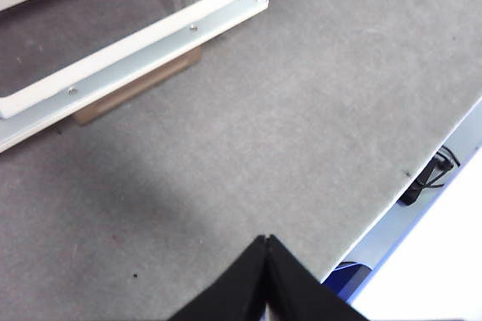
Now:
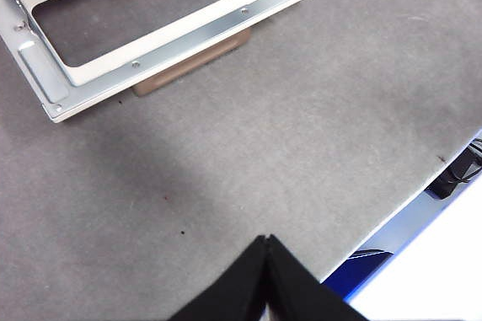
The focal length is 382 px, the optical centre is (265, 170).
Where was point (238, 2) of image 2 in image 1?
[186, 19]
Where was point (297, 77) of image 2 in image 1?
[254, 96]
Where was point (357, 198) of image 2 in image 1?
[325, 221]
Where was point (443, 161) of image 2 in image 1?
[409, 175]
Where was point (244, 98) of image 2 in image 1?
[199, 121]
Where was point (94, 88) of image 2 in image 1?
[25, 120]
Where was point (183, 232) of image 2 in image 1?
[135, 276]
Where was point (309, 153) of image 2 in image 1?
[271, 177]
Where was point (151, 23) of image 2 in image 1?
[92, 44]
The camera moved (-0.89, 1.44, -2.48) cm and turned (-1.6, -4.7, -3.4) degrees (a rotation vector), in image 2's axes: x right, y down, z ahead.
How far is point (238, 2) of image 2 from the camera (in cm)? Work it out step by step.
Match in image 1: (186, 19)
Lens distortion: small
With the camera's turn undone = (186, 19) rotated by (1.6, 4.7, 3.4) degrees = (227, 5)
Parallax in x = 227 − 238 = -11 px
Pixels from centre = 227 − 265 = -38 px
Depth = (focal length × move right − pixels from centre × move ahead) ÷ parallax = (382 × (-0.89) − (-38) × (-2.48)) ÷ (-11) = (-339.98 − 94.24) ÷ (-11) = -434.22 ÷ (-11) = 39.5 cm
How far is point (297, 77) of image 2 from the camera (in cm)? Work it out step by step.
Match in image 1: (254, 96)
Lens distortion: small
With the camera's turn undone = (254, 96) rotated by (1.6, 4.7, 3.4) degrees = (290, 85)
Parallax in y = 85 − 77 = 8 px, too small to triangulate
Depth ≈ 41.4 cm
